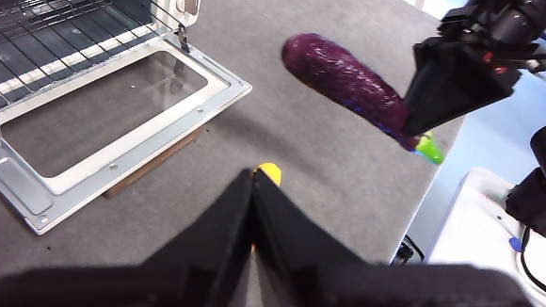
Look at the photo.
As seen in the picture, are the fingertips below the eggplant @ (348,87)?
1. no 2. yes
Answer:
2. yes
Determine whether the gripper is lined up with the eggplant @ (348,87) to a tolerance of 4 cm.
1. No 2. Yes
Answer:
1. No
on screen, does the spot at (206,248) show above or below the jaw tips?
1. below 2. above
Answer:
1. below
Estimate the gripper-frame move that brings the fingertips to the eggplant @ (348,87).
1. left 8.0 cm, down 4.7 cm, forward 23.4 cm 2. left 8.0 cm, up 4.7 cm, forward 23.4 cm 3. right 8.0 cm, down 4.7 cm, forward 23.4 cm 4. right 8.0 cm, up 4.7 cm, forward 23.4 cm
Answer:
3. right 8.0 cm, down 4.7 cm, forward 23.4 cm
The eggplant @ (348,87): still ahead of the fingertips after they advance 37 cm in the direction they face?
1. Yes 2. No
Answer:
2. No
